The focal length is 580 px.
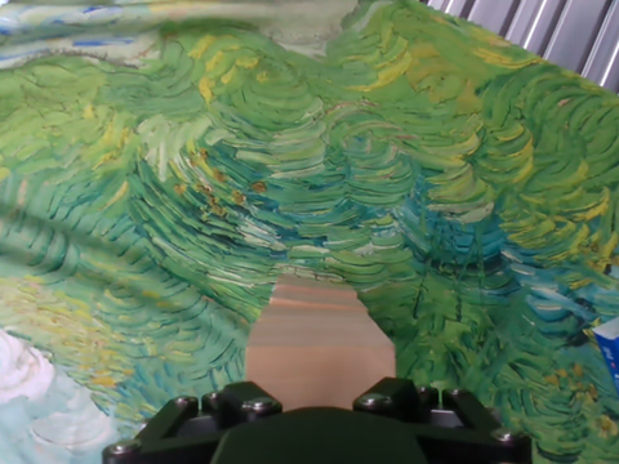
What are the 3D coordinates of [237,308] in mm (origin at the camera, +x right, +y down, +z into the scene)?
(-64, 69, 523)

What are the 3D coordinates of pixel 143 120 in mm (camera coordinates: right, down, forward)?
(-148, -100, 526)

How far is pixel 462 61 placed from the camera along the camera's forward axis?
1.740 ft

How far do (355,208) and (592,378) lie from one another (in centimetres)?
26.6

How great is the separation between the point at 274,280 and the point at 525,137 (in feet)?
0.869

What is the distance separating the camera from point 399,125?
1.736 ft

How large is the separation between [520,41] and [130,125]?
36.3cm

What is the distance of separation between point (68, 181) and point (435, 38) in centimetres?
35.3

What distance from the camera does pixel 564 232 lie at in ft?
1.735

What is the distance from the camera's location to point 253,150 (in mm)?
527

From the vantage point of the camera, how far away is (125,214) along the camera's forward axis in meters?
0.524

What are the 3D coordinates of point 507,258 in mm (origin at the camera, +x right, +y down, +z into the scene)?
(181, 24, 527)

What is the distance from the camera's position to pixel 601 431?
0.526 meters

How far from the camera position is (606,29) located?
0.535 metres

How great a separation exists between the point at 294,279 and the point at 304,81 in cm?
18.4

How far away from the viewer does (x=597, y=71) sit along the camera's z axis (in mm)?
534

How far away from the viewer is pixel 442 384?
525 mm
